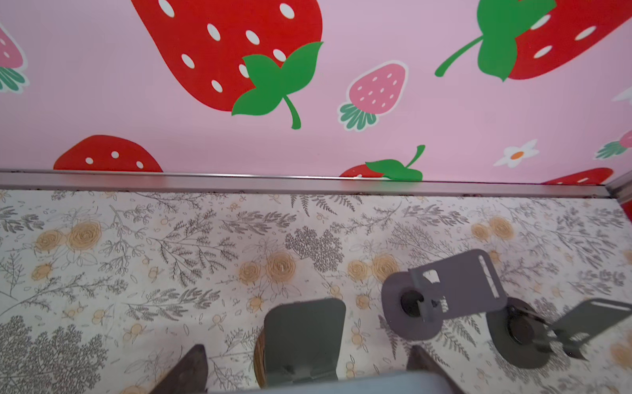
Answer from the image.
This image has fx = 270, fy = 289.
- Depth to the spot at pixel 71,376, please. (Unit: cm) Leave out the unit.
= 27
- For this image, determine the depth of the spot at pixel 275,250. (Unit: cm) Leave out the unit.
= 37
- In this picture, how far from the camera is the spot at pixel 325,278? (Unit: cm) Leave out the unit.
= 36
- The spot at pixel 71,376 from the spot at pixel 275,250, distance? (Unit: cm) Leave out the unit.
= 25
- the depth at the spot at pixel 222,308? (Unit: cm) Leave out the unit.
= 32
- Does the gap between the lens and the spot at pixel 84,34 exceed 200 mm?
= Yep
